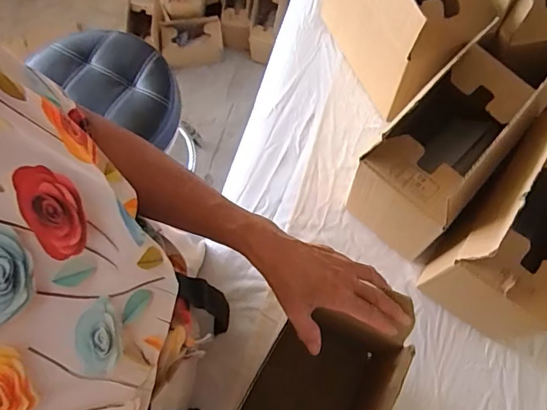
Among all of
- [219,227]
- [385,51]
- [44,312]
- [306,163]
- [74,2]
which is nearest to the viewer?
[44,312]

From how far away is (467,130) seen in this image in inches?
26.03

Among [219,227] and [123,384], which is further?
[219,227]

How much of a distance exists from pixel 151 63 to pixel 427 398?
824 millimetres

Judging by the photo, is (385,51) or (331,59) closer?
(385,51)

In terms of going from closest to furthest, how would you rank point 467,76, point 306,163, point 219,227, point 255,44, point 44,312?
point 44,312
point 219,227
point 467,76
point 306,163
point 255,44

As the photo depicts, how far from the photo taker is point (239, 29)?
4.849 ft

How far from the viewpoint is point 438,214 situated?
20.52 inches

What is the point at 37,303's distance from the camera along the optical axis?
0.226 m

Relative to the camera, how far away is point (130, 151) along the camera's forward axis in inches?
15.50

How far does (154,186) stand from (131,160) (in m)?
0.029

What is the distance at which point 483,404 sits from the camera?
0.610m

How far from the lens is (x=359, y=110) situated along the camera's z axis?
0.761m

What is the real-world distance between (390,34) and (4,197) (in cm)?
53.9

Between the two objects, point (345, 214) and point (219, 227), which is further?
point (345, 214)

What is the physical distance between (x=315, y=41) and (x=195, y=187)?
52.5 cm

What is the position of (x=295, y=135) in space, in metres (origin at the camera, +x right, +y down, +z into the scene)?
(0.037, -0.112, 0.755)

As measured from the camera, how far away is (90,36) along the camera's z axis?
1026 mm

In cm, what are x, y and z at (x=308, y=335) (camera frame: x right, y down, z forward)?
(3.3, 12.2, 42.2)

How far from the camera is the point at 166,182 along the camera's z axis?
393mm

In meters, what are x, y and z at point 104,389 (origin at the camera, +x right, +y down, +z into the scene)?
(-0.093, 0.102, 0.253)

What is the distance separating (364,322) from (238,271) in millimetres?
286

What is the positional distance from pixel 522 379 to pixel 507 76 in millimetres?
414
